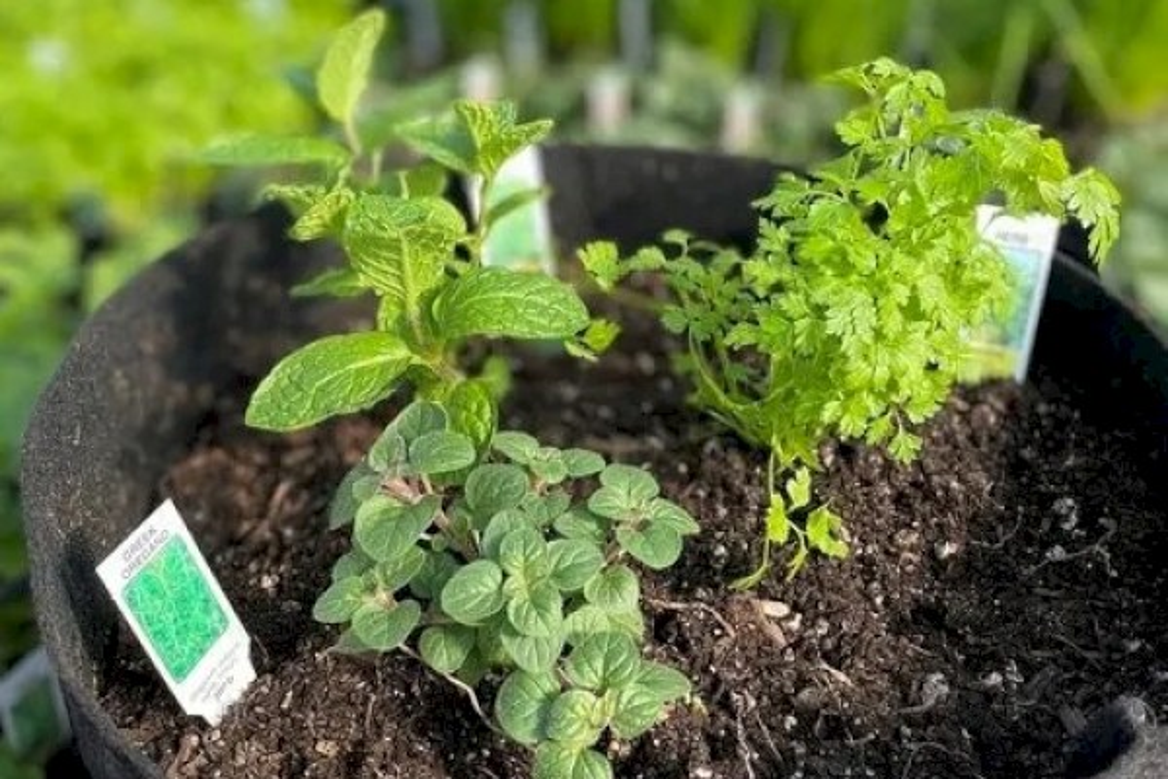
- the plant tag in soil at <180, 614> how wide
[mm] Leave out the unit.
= 39
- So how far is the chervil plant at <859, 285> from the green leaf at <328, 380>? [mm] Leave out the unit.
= 219
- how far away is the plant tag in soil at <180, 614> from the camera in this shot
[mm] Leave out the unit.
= 940
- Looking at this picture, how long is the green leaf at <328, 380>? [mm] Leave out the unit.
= 71
